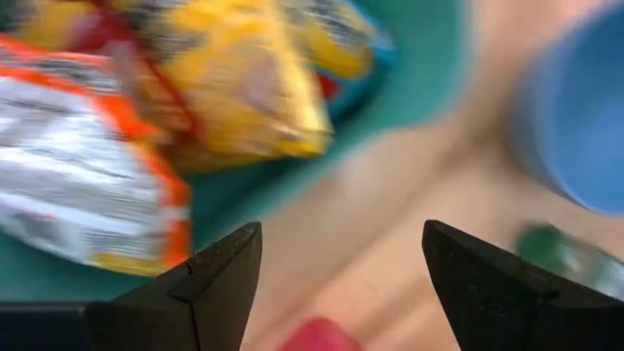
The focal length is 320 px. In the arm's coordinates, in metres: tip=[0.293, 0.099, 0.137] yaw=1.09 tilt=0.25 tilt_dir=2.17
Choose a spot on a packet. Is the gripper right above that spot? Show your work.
Packet: pixel (94, 194)
Going straight down, the gripper lands at: (306, 178)
Error right in the picture ~ -0.103 m
Error up in the picture ~ 0.009 m (measured in the arm's xy plane; from this camera angle, the point appears below the landing spot)
Picture right, in the arm's axes = (cos(yaw), sin(yaw)) = (cos(1.09), sin(1.09)) = (0.462, 0.887)
Picture up, in the arm's axes = (-sin(yaw), cos(yaw)) = (-0.887, 0.462)
Move = error right * picture right + error up * picture up = -0.103 * (0.462, 0.887) + 0.009 * (-0.887, 0.462) = (-0.056, -0.087) m
New position = tip + move = (0.293, 0.099) + (-0.056, -0.087) = (0.237, 0.012) m
Distance to move = sqrt((-0.056)**2 + (-0.087)**2) = 0.103 m
Lined up (within 0.02 m)? 0.103 >= 0.02, so no
